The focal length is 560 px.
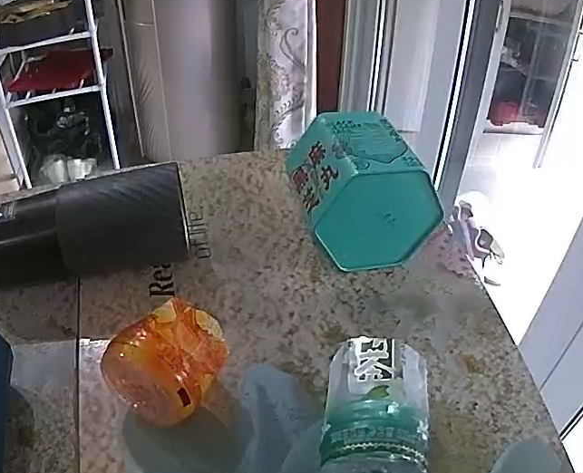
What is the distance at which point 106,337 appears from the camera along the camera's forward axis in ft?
1.28

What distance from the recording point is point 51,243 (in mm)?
386

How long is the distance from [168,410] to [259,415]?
6.7 cm

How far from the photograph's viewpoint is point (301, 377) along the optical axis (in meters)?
0.37

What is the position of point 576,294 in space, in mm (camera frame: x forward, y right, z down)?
(748, 423, 62)

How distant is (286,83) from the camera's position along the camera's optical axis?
1583mm

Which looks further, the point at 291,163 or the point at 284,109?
the point at 284,109

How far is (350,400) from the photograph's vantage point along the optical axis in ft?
0.97

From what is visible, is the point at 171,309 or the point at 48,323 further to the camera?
the point at 48,323

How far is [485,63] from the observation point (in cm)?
104.4

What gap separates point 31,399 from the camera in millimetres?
344

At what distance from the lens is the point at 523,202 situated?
5.939ft

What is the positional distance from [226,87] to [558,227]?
1.16 m

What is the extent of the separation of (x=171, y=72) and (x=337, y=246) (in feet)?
4.37

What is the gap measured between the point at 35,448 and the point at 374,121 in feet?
1.16

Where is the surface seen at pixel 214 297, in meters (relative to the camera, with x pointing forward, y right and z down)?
(0.424, -0.059, 0.047)

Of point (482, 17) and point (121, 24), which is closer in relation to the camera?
point (482, 17)
